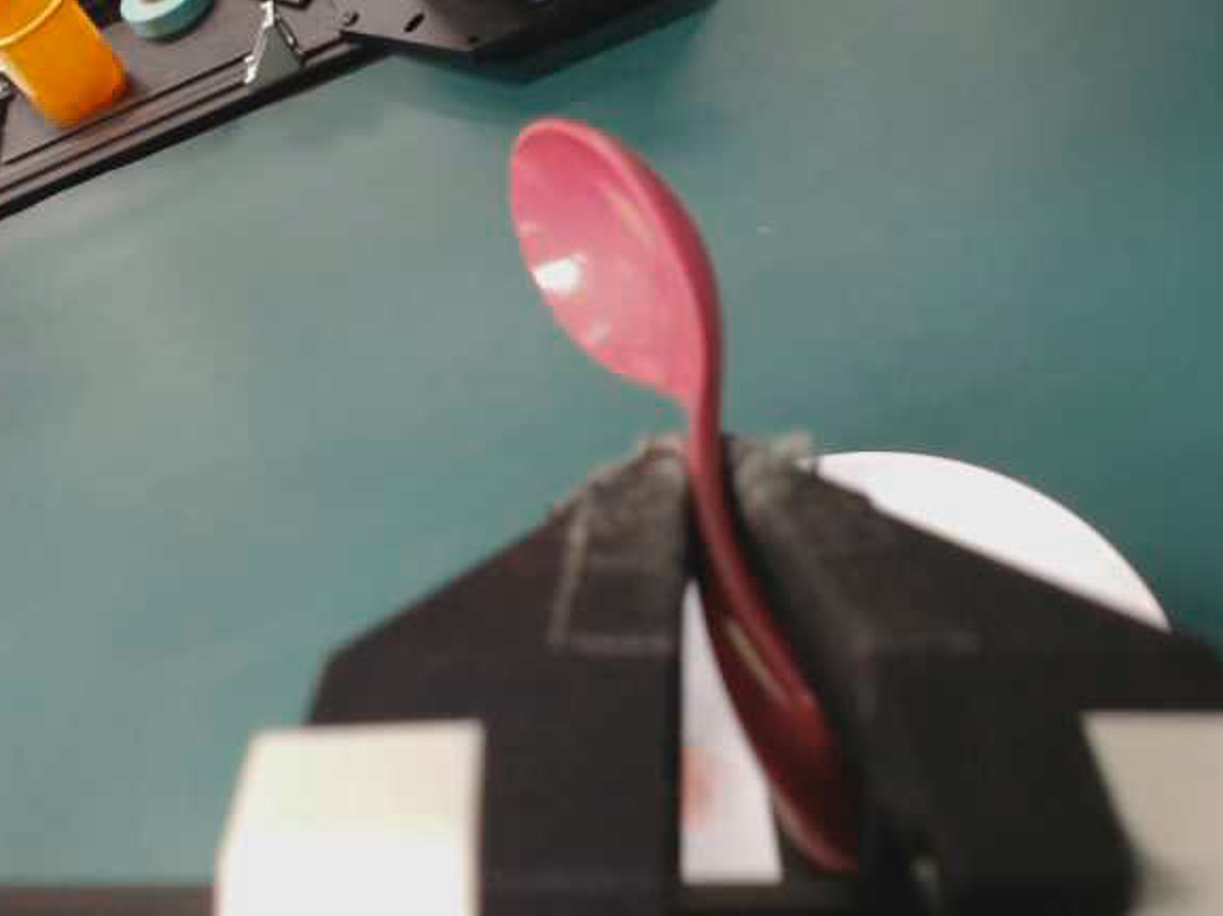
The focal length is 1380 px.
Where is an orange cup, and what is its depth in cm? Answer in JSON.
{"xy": [43, 43], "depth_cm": 68.1}
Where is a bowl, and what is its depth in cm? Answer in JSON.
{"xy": [1005, 514], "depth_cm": 34.5}
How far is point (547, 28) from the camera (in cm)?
59.8
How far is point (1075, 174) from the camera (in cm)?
47.4
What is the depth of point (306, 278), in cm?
57.7
